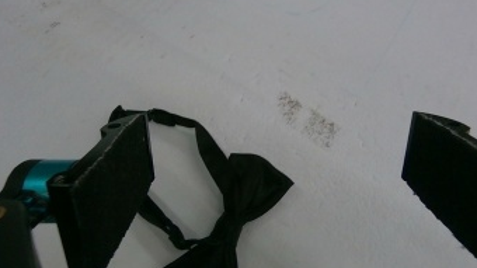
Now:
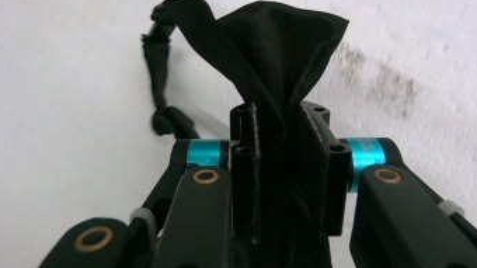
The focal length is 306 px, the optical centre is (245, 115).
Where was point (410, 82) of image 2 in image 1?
[332, 124]
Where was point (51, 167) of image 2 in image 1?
hidden
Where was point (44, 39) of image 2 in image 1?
[49, 68]
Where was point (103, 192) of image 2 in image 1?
hidden
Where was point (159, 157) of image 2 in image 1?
hidden
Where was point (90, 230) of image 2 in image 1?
on the gripper
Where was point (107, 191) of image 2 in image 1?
hidden
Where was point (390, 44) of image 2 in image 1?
[319, 98]
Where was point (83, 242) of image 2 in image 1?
on the gripper
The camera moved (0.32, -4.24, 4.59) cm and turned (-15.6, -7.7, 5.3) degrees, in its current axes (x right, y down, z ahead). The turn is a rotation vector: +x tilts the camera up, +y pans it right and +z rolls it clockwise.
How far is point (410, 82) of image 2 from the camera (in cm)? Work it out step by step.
Same point in image 1: (332, 124)
Lens distortion: small
Corrected for the turn = (332, 124) rotated by (15.6, 7.7, -5.3) degrees = (379, 26)
Shift in y = 26 - 82 = -56 px
Pixels from centre = 26 - 115 = -89 px
Depth = (focal length * move down - pixels from centre * move ahead) / shift = (306 * (-4.24) - (-89) * 4.59) / (-56) = (-1297.44 - (-408.51)) / (-56) = -888.93 / (-56) = 15.9 cm
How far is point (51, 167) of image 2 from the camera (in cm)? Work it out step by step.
Same point in image 1: hidden, so can't triangulate
Estimated depth: about 17.9 cm
